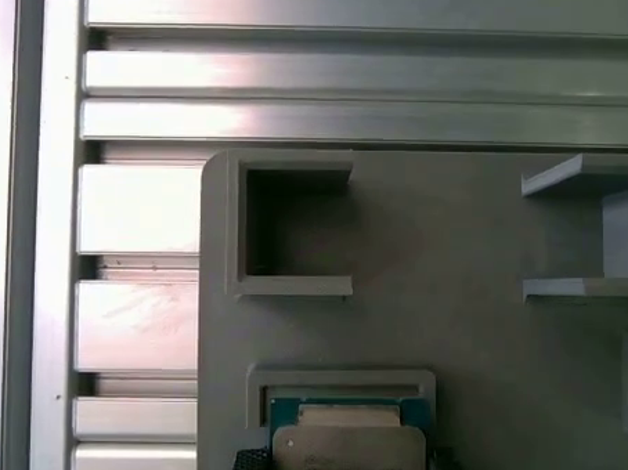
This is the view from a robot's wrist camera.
The z-distance from the camera to point (42, 344) is 0.185 m.
The estimated depth of point (97, 467) from the camera is 0.182 m.
The estimated depth of point (382, 180) from the camera is 0.185 m.
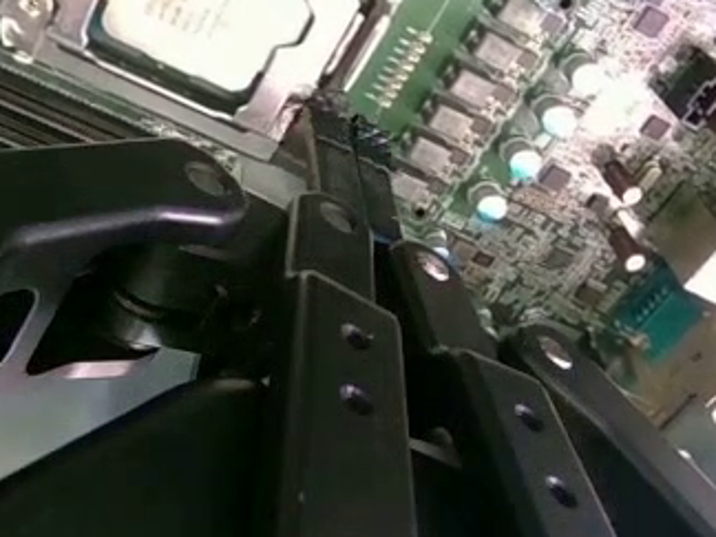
The z-distance from the camera to point (659, 319) is 0.262 m.
The estimated depth of point (542, 354) from the camera is 0.120 m.
The estimated depth of point (387, 374) from the camera is 0.091 m.
